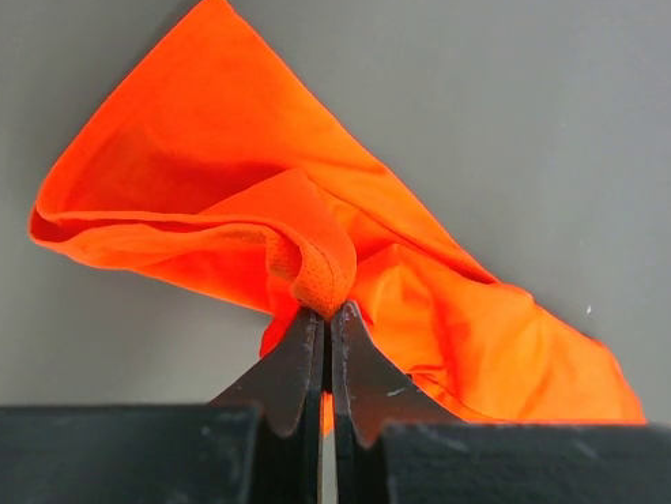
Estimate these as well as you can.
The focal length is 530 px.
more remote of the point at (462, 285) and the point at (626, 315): point at (626, 315)
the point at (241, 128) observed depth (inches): 12.7
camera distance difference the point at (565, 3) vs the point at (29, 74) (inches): 4.9
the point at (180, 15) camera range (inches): 12.4
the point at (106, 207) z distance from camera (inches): 11.8
